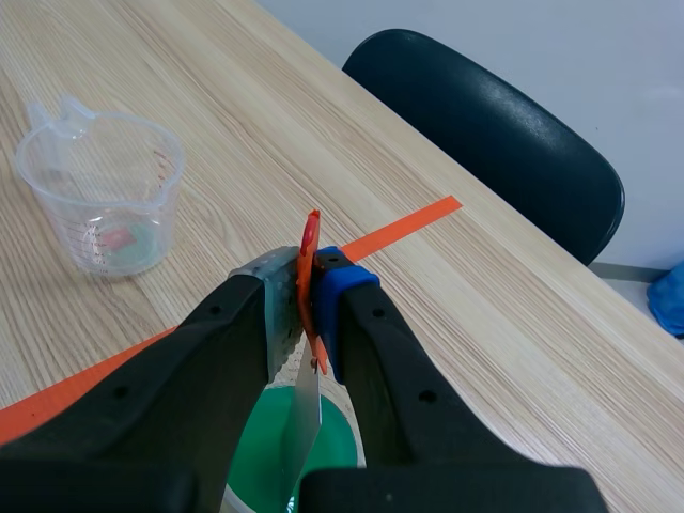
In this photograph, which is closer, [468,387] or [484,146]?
[468,387]

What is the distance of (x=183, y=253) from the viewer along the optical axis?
331 mm

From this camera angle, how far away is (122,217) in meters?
0.246

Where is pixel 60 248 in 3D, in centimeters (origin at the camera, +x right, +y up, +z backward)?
(-21.2, 0.4, -30.5)

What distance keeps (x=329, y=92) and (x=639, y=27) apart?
779 millimetres

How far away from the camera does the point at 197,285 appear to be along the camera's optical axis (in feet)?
1.034

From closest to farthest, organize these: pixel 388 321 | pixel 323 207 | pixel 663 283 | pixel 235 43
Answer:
pixel 388 321, pixel 323 207, pixel 235 43, pixel 663 283

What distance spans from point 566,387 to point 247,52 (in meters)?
0.550

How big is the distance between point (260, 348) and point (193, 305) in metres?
0.222

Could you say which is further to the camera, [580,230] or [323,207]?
[580,230]

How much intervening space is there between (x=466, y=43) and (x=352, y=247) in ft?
2.328

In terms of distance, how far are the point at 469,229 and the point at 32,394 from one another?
389mm

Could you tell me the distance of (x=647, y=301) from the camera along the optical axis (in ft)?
5.205

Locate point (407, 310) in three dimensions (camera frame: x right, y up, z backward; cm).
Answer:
(5.0, -4.7, -35.2)

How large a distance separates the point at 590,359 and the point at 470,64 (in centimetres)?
40.5

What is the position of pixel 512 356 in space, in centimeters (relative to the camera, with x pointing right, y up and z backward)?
(13.8, -8.6, -35.0)

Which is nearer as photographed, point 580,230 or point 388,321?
point 388,321

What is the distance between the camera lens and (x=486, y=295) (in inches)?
15.29

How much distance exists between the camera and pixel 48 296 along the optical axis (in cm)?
27.8

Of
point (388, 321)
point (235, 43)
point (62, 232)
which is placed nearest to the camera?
point (388, 321)

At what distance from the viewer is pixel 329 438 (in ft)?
0.802

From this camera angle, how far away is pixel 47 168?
0.882ft

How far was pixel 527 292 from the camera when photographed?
1.330ft
